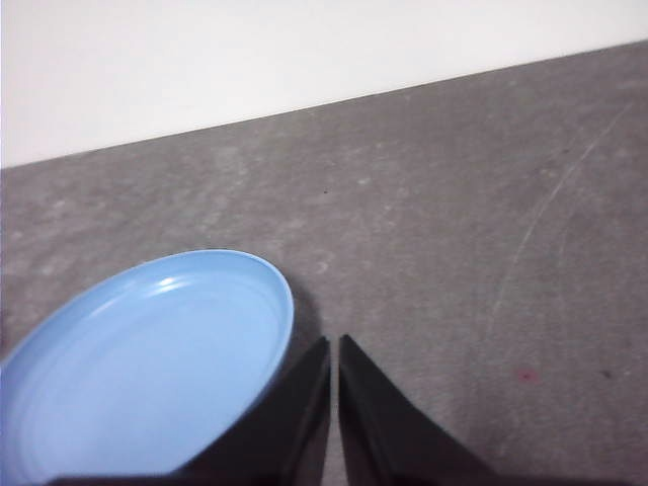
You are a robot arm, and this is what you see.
**Estimate the left/right move needed to align the gripper with the blue plate near 142,369. (in m)**
Left by 0.126 m.

**What is the depth gap between the gripper fingertips and the blue plate near 142,369, along the approach direction only? (in m)**
0.149 m.

**Is it an upward or downward move in the gripper's image to point at the blue plate near 142,369?**
Down.

